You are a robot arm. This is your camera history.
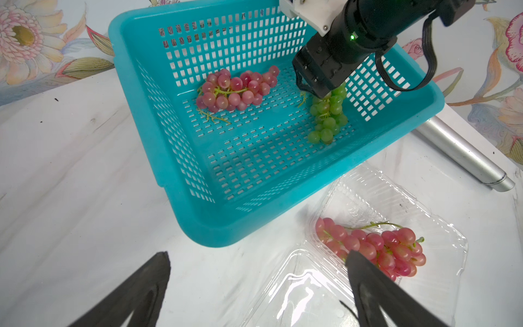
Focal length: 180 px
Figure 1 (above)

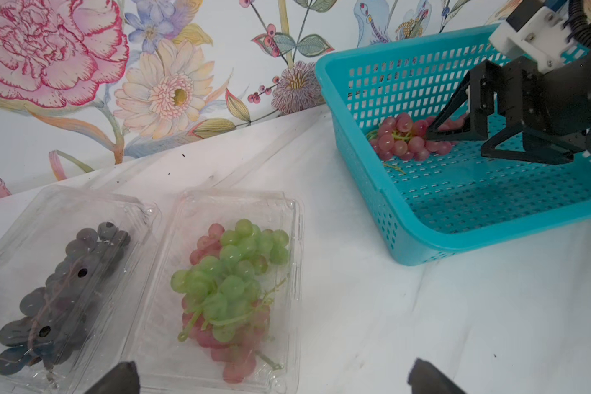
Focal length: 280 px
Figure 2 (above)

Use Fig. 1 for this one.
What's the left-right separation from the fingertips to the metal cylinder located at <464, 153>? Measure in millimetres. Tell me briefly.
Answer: 355 millimeters to the right, roughly.
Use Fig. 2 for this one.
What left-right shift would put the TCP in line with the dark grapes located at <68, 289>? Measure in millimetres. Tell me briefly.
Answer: Just about 183 millimeters to the left.
